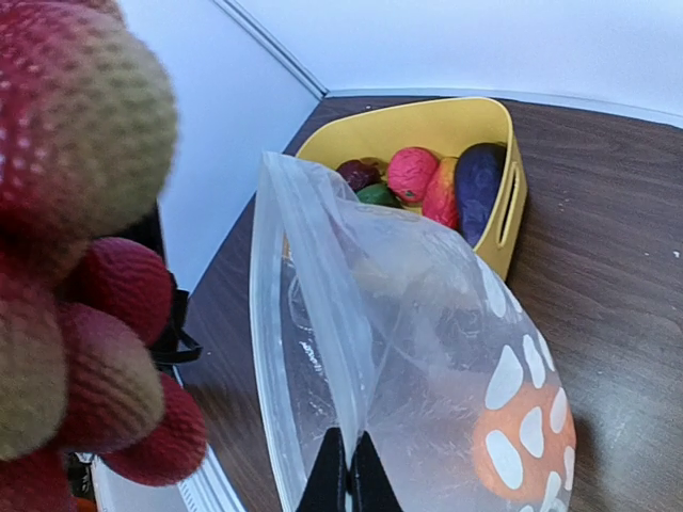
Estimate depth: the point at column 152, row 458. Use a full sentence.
From the lens, the point at column 152, row 458 is about 0.060 metres away.

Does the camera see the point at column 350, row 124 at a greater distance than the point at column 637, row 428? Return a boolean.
True

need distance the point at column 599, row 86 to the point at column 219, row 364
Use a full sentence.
Taking depth into account, the point at column 599, row 86 and the point at column 219, row 364 are 0.726 metres apart.

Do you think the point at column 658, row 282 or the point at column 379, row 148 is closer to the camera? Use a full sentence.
Checking the point at column 658, row 282 against the point at column 379, row 148, the one with less depth is the point at column 658, row 282.

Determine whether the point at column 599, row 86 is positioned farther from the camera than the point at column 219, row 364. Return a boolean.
False

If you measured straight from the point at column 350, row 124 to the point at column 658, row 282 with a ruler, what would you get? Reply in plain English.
Straight-line distance, the point at column 350, row 124 to the point at column 658, row 282: 0.415 metres.

